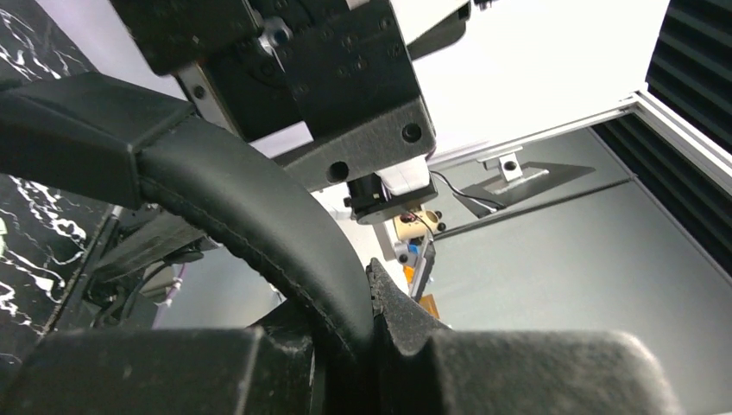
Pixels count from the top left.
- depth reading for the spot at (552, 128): 32.0 inches
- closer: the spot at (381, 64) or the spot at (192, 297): the spot at (381, 64)
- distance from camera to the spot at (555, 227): 115.9 inches
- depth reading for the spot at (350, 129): 5.6 inches
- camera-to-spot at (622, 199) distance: 114.3 inches
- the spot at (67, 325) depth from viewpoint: 16.8 inches
